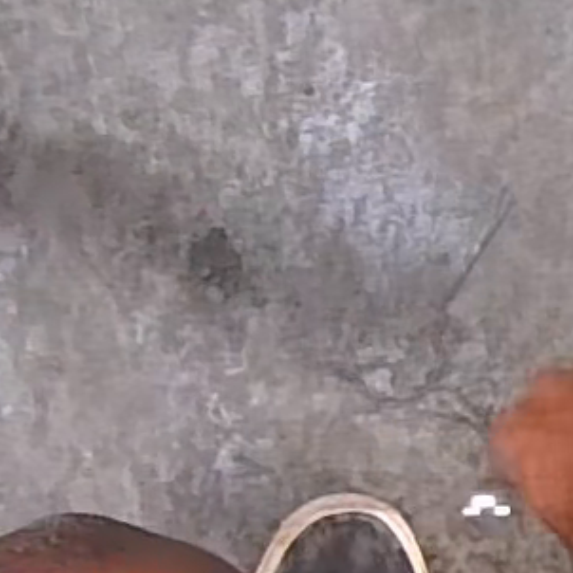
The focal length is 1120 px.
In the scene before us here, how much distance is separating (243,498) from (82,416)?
0.09m

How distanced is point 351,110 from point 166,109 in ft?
0.32

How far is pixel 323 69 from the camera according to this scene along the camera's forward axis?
1.849 ft

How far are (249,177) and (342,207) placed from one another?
51 mm

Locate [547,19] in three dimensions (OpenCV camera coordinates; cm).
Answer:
(13.1, -13.4, 55.0)

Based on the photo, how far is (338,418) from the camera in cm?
56.6

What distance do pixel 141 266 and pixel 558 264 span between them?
0.696ft

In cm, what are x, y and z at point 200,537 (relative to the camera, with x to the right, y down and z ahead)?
(-4.3, 12.7, 57.5)

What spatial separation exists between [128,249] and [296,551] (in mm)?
174

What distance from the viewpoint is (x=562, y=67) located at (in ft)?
1.80

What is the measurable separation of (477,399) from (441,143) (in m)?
0.13

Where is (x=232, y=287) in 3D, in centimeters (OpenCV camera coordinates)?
(-2.7, 0.0, 57.2)

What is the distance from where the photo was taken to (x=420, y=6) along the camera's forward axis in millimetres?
557

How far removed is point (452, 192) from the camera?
55.5cm

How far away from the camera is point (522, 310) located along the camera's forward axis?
55.2 cm

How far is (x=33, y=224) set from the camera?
0.58m

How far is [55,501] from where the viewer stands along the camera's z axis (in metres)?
0.58

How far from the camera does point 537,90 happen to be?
1.813 ft
